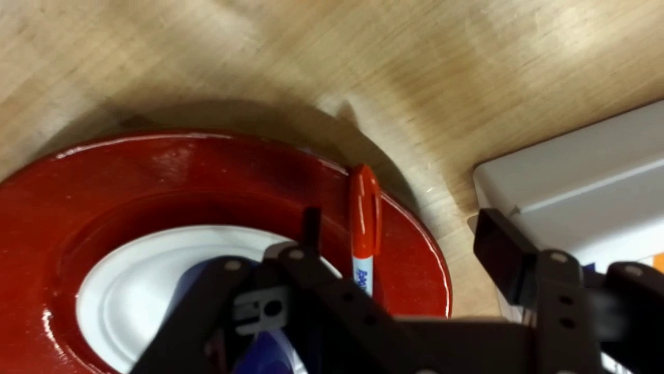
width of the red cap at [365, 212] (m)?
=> 0.014 m
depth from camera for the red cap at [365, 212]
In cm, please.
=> 16.4 cm
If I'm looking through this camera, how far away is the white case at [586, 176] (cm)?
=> 15.2 cm
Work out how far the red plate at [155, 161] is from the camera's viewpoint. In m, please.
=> 0.152 m
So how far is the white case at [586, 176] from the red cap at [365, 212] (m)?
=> 0.089 m
